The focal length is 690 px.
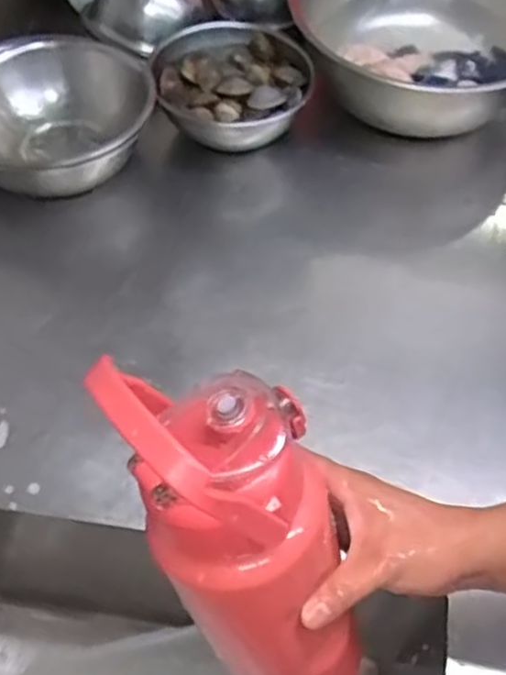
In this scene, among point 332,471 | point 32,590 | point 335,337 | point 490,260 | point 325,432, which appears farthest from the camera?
point 32,590

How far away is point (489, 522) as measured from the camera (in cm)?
42.6

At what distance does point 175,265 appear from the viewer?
730 millimetres

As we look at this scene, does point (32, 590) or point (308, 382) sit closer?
point (308, 382)

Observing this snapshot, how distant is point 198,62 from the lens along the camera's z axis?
849mm

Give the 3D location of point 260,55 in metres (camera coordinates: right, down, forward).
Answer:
(0.010, -0.335, 0.840)

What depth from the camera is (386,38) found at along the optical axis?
38.10 inches

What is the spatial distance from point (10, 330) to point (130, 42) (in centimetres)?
40.1

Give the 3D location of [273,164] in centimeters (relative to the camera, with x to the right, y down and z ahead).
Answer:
(2.5, -20.6, 83.8)

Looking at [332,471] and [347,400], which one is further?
[347,400]

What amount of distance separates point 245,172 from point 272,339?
0.233m

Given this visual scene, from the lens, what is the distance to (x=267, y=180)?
83.5cm

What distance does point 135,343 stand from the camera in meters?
0.678

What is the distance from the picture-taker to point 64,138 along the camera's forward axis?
2.667 ft

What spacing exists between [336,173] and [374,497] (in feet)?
1.726

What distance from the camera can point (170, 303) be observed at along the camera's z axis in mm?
703

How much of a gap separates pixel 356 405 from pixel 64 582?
0.506 metres

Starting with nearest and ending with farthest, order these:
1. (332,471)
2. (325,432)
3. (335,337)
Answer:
(332,471)
(325,432)
(335,337)

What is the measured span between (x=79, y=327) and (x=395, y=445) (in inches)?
12.90

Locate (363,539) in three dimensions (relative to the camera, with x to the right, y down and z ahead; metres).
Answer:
(0.066, 0.121, 0.408)

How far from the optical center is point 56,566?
2.996 feet

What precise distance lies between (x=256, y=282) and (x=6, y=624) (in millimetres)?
533

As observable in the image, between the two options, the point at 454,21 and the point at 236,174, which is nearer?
the point at 236,174
